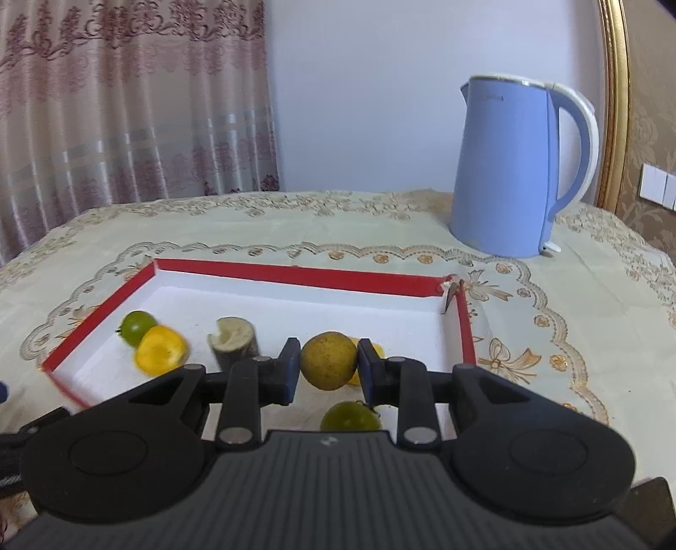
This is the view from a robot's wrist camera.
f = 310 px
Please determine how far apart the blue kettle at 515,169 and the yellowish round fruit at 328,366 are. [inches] 13.5 in
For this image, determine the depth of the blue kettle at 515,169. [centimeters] 32.3 cm
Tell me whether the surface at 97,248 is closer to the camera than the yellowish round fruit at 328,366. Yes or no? no
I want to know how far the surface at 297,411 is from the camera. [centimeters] 19.6 cm
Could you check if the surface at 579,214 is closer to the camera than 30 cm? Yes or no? no
